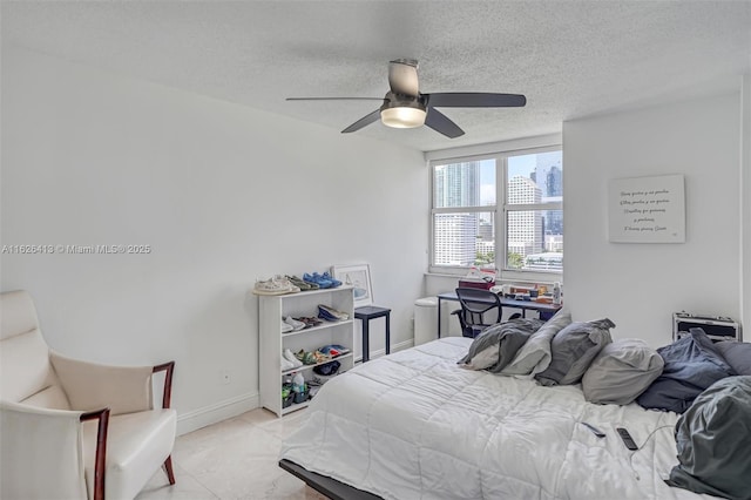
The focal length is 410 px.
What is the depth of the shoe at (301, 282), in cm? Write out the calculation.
Edge pixels: (284, 276), (316, 289)
Actual span across the line of sight ≈ 30.5 cm
Span in pixels = √((316 - 284)² + (289 - 276)²) = 35 px
Distance from the camera = focal length × actual span / span in pixels = 410 × 30.5 / 35 = 357.3 cm
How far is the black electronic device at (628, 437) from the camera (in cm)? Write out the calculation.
Edge pixels: (619, 427), (634, 451)
Actual span across the line of sight ≈ 11.3 cm
Span in pixels = √((634 - 619)² + (451 - 427)²) = 28 px
Distance from the camera = focal length × actual span / span in pixels = 410 × 11.3 / 28 = 165.5 cm
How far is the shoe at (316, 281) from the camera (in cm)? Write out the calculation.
Edge pixels: (302, 278), (334, 280)
Actual span across the line of sight ≈ 29.2 cm
Span in pixels = √((334 - 302)² + (280 - 278)²) = 32 px
Distance from the camera = focal length × actual span / span in pixels = 410 × 29.2 / 32 = 374.1 cm
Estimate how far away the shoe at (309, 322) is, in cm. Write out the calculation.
Edge pixels: (291, 317), (323, 323)
Actual span across the line of sight ≈ 28.4 cm
Span in pixels = √((323 - 291)² + (323 - 317)²) = 33 px
Distance from the camera = focal length × actual span / span in pixels = 410 × 28.4 / 33 = 352.8 cm
